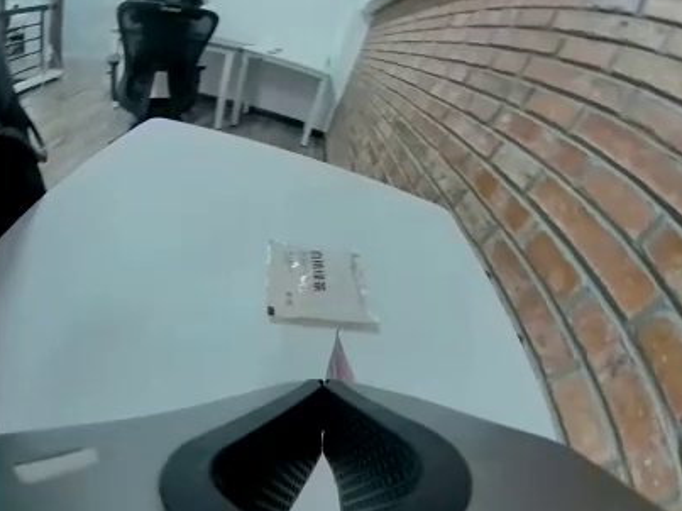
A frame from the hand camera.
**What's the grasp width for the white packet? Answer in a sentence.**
The true width of the white packet is 91mm.

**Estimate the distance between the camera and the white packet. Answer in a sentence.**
The estimated depth of the white packet from the camera is 222mm.

